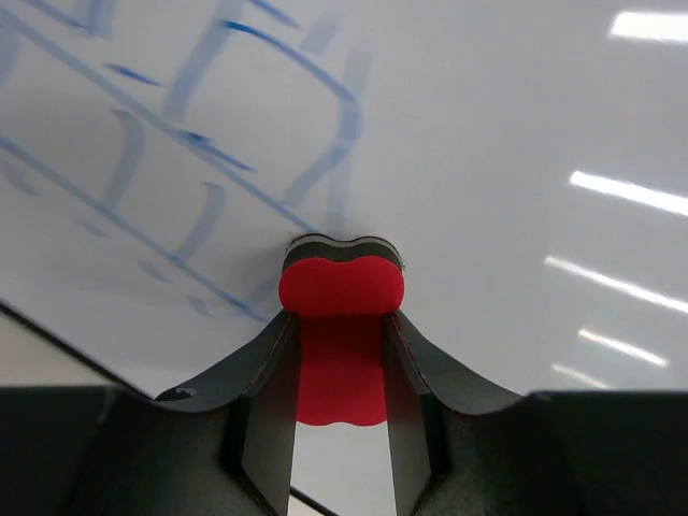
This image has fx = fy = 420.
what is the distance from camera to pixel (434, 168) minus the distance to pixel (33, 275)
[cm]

approximately -3.3 centimetres

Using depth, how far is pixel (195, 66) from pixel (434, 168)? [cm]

approximately 8.1 centimetres

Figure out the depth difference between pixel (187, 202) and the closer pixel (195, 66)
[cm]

approximately 2.1 centimetres

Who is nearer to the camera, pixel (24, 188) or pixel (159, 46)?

pixel (159, 46)

